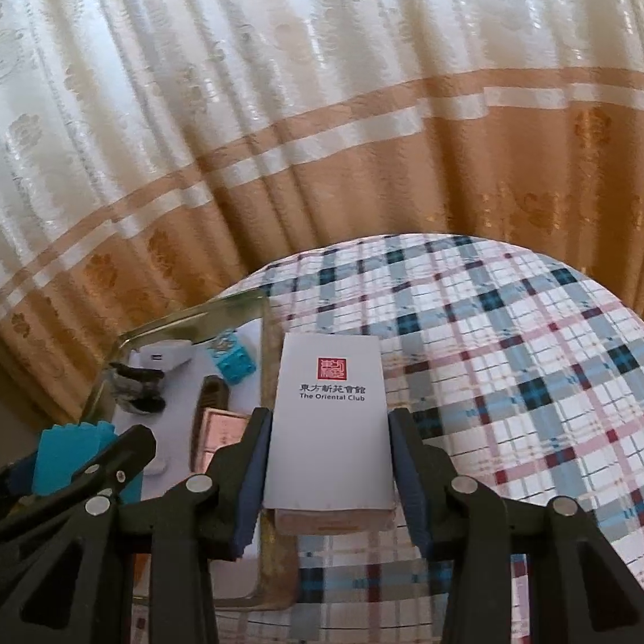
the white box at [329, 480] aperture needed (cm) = 3.8
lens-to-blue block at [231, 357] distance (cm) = 30.3
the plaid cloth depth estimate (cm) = 23.9
